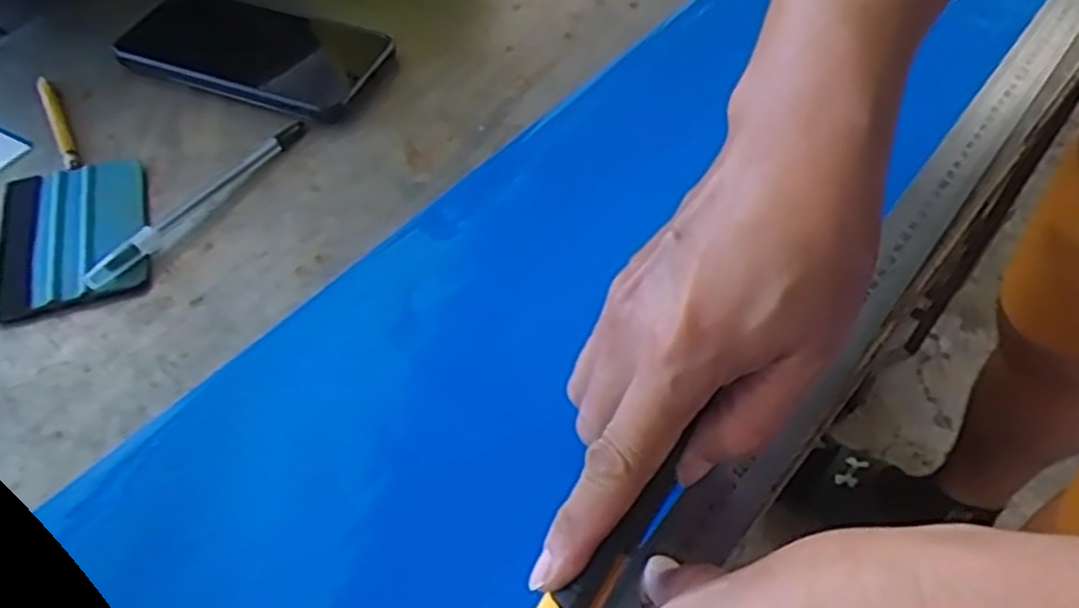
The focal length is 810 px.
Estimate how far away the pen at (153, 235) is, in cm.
43.2
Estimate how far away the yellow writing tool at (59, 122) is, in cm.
47.4
